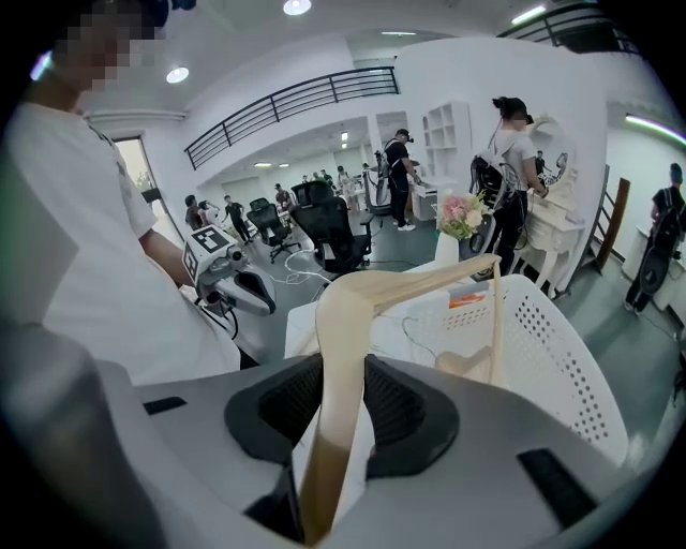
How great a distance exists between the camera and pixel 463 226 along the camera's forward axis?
34.7cm

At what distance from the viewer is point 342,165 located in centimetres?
416.1

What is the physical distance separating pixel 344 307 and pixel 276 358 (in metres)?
1.49

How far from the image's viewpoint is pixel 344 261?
142.7cm

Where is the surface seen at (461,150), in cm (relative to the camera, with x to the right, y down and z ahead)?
(157.4, -169.1, 157.1)

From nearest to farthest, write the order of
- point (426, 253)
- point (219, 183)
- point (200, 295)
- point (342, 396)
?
1. point (342, 396)
2. point (200, 295)
3. point (426, 253)
4. point (219, 183)

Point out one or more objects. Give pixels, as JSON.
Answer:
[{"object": "pale wooden hanger", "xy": [345, 322]}]

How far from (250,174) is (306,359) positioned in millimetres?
5873

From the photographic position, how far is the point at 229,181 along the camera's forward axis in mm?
4086

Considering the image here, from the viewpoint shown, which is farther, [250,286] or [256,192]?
[256,192]

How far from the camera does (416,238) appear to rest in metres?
2.32

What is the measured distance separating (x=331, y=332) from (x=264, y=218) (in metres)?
2.78

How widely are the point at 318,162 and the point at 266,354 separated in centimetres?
487.4

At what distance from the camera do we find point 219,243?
0.24m

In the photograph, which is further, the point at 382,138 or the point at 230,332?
the point at 382,138

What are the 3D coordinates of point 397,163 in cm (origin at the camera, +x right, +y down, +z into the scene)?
(77.1, -165.0, 203.3)

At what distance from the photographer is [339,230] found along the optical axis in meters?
1.28

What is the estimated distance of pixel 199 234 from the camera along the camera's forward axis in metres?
0.23
